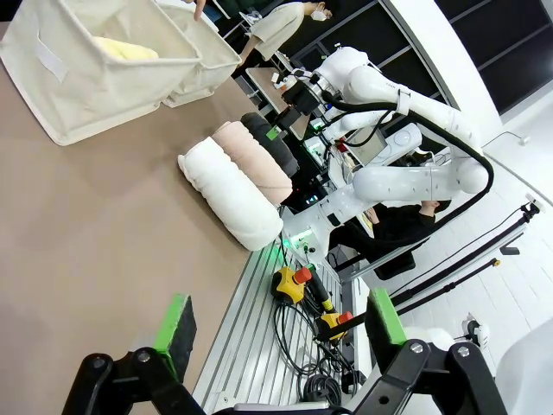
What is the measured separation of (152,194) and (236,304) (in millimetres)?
350

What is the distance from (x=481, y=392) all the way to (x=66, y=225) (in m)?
0.360

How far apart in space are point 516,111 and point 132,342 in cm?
550.3

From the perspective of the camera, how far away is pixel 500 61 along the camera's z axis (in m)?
3.549

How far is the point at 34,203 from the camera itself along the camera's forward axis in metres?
0.259

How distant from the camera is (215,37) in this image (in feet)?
2.494

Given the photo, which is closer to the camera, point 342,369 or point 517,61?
point 342,369

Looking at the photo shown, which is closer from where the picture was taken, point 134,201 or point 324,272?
point 134,201

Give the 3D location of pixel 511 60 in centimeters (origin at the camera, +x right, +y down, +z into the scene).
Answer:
(371.2, -239.6, 347.6)

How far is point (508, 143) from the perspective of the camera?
3.615 meters

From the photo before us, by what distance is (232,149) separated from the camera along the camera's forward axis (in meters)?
0.663

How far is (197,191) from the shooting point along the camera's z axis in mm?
527

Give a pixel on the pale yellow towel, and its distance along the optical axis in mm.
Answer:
(125, 47), 430 mm

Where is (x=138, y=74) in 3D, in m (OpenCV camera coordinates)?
(-0.173, -0.174, 0.343)

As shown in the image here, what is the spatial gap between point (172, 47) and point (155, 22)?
67 mm

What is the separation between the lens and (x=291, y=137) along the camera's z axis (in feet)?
6.482

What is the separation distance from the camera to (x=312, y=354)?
802 mm

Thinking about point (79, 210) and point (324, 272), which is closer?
point (79, 210)
